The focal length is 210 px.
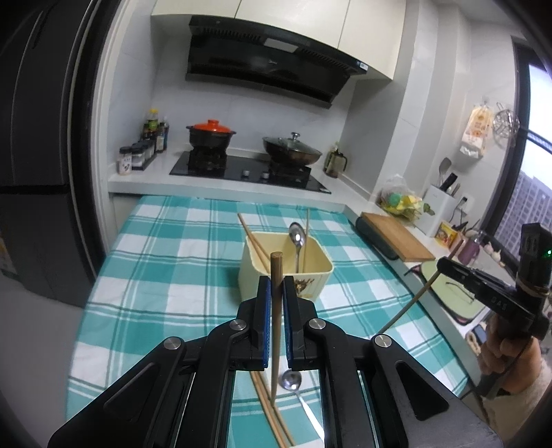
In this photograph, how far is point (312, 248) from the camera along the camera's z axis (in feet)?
1.518

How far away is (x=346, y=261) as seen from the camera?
0.640 m

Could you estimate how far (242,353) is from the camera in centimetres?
6.3

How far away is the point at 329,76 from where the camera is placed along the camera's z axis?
3.043 ft

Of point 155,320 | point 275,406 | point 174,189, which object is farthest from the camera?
point 174,189

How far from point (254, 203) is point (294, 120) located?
28.90 inches

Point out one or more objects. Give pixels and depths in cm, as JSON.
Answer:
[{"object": "worktop", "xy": [165, 261], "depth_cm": 45.9}, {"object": "spoon", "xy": [296, 241], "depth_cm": 45.6}, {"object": "bin", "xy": [316, 280], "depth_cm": 37.7}]

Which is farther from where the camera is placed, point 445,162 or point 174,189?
point 445,162

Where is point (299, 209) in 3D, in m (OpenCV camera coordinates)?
(0.106, -0.077, 0.874)

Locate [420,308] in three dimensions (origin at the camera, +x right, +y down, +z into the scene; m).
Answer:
(0.441, 0.243, 0.500)

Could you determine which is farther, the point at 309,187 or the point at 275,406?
the point at 309,187

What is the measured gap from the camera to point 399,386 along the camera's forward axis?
0.039 meters

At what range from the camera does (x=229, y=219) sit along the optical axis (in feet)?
2.274

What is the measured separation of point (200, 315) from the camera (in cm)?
36.6

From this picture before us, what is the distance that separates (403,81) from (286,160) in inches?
31.06

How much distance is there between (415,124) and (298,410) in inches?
50.85

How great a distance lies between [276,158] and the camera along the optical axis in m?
1.007

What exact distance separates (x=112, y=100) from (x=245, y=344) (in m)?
0.851
